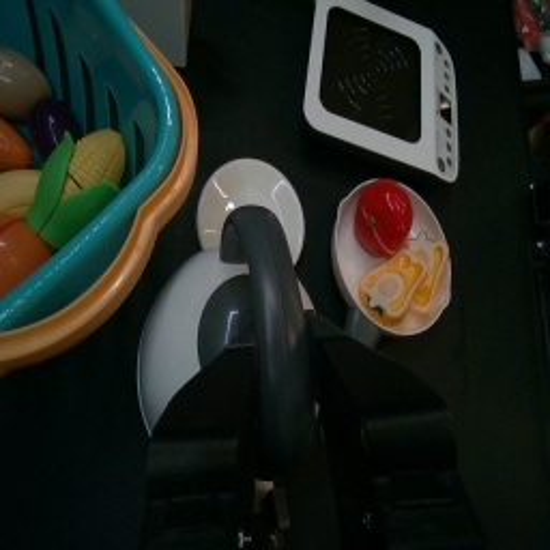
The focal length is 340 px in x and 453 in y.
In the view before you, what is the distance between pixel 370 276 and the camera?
31.7 centimetres

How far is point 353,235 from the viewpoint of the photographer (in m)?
0.329

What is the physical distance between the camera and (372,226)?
1.028ft

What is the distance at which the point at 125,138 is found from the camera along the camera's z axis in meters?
0.247

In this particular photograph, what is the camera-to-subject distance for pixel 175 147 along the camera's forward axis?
7.03 inches

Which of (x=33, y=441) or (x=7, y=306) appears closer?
(x=7, y=306)

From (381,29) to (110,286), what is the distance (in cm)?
37.0

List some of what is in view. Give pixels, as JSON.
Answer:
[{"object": "small silvery-grey metal toy kettle", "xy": [211, 355]}]

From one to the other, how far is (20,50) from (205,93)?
15.4cm

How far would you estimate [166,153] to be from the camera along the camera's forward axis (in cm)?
17.5

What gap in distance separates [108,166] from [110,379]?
126mm

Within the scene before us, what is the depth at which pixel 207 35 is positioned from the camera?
14.40 inches

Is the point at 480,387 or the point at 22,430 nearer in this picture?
the point at 22,430

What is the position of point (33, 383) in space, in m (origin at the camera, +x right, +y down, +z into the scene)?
(-0.188, 0.061, 0.258)

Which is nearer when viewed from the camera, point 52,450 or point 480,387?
point 52,450

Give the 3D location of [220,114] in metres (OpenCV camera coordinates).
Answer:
(-0.058, -0.126, 0.347)

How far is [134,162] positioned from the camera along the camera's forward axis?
0.804 ft

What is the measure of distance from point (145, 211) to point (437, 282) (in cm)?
26.4
